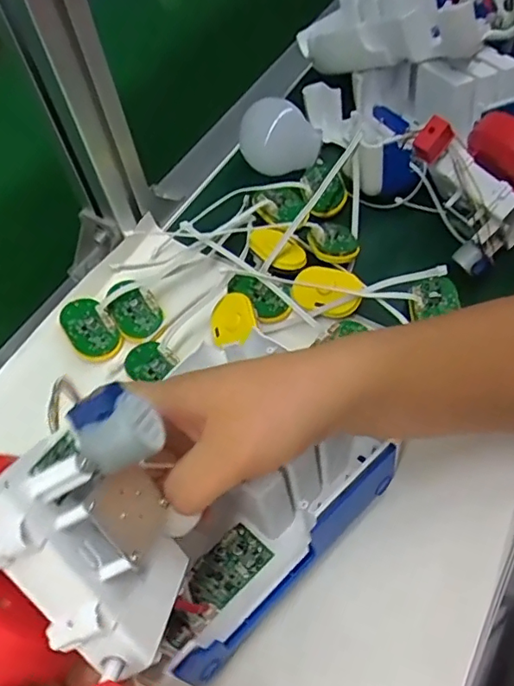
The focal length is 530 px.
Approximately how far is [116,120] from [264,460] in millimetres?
280

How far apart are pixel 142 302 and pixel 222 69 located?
29.24 inches

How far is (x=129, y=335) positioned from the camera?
0.410m

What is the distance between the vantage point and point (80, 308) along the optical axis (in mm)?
421

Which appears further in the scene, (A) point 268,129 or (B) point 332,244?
(A) point 268,129

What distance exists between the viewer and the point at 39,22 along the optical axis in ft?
1.052

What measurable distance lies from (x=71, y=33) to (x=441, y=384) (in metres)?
0.292

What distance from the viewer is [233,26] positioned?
0.937 m

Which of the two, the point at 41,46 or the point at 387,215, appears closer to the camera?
the point at 41,46

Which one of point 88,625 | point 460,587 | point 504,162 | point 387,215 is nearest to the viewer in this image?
point 88,625

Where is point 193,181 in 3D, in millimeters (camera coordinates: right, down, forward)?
(-56, -144, 508)

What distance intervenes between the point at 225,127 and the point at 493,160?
22.7 centimetres

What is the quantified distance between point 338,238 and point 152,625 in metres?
0.321

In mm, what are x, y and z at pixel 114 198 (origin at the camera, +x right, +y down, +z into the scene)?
(-104, -105, 418)

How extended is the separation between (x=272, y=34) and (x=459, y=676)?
98.0 cm

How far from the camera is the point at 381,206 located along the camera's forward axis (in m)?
0.469

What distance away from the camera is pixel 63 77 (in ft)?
1.131

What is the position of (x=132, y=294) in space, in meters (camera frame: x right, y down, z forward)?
(-0.093, -0.035, 0.420)

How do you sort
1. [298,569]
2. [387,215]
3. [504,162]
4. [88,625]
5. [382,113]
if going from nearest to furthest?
1. [88,625]
2. [298,569]
3. [504,162]
4. [387,215]
5. [382,113]

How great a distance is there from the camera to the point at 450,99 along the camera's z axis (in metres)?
0.481

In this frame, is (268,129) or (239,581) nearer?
(239,581)

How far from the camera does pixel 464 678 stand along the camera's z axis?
0.309 m

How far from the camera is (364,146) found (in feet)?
1.424
